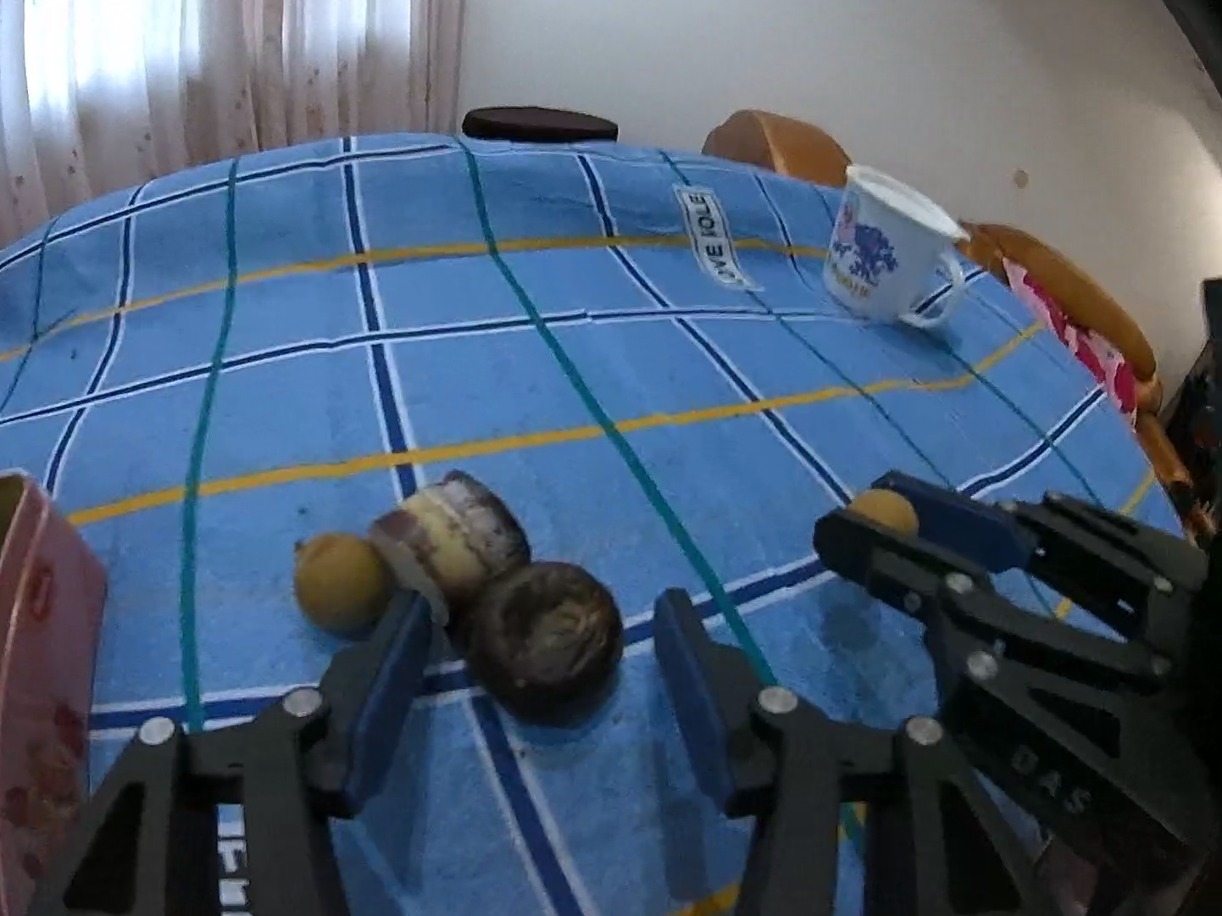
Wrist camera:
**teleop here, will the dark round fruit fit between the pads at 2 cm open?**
No.

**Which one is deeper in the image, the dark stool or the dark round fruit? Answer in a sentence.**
Depth comparison of the dark round fruit and the dark stool: the farther is the dark stool.

